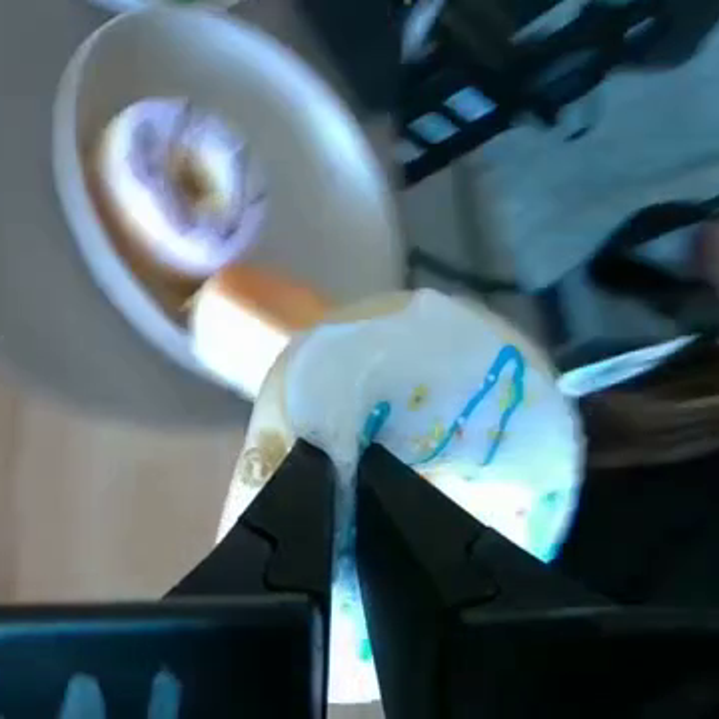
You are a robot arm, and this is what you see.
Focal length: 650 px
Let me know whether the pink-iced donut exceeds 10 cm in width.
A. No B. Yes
A.
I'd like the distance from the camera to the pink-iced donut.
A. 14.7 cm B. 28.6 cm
B.
